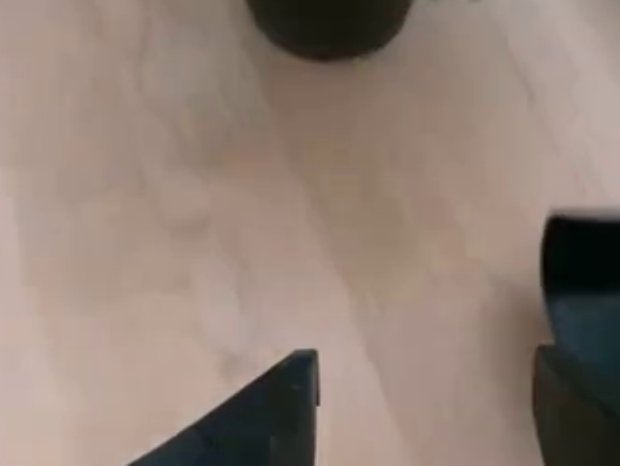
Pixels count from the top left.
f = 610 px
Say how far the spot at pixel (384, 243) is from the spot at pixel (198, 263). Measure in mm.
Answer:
That's roughly 65mm.
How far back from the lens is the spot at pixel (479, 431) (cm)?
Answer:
I'd estimate 18.9cm.
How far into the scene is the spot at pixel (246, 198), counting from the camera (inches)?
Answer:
It's 8.7in away.
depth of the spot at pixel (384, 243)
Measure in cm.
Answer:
Close to 21.4cm.
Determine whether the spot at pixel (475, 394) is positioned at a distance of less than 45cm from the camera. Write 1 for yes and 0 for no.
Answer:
1
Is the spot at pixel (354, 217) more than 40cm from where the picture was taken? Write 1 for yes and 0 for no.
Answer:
0
